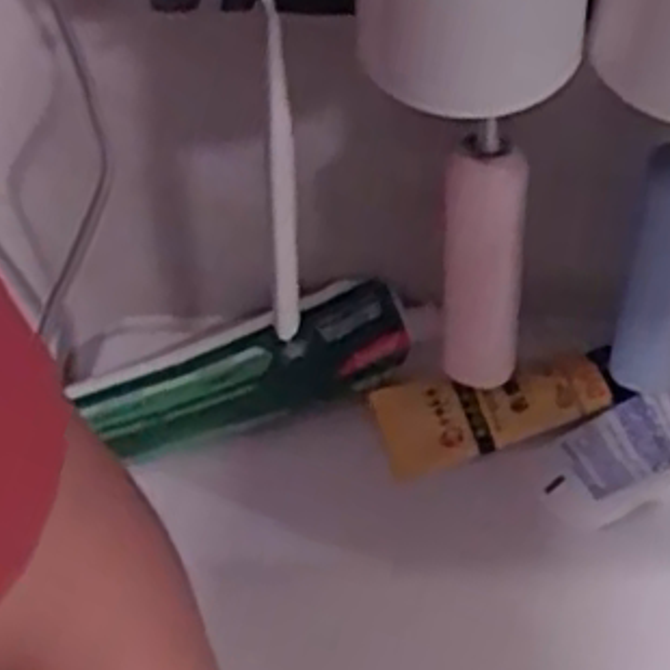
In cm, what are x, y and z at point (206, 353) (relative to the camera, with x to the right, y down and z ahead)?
(-6.0, 0.9, 59.6)

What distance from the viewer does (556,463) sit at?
0.540 m

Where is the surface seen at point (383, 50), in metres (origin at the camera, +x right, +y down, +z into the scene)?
(0.014, -0.082, 0.356)

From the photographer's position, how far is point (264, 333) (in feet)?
1.935

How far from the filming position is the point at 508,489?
0.538m

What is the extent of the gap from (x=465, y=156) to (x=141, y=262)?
227 millimetres

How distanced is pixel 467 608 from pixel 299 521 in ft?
0.267

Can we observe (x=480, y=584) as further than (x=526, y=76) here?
Yes

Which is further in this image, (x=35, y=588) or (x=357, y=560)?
(x=357, y=560)

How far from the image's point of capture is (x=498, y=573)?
515mm

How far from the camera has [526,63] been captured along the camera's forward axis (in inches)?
13.06

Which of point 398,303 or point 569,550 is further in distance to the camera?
point 398,303

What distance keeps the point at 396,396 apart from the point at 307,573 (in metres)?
0.096

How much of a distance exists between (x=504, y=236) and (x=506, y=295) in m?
0.034

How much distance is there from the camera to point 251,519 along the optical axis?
54.5 centimetres

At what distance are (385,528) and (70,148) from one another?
0.697 ft

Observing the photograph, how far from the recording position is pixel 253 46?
1.673 ft

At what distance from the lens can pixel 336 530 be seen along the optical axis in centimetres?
53.7

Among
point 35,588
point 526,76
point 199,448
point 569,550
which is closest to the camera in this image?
point 35,588

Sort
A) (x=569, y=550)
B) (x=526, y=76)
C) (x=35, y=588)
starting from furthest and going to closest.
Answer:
(x=569, y=550) > (x=526, y=76) > (x=35, y=588)

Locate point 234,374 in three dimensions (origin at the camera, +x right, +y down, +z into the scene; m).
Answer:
(-0.047, 0.019, 0.592)

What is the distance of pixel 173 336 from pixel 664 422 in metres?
0.249

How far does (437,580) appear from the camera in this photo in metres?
0.522
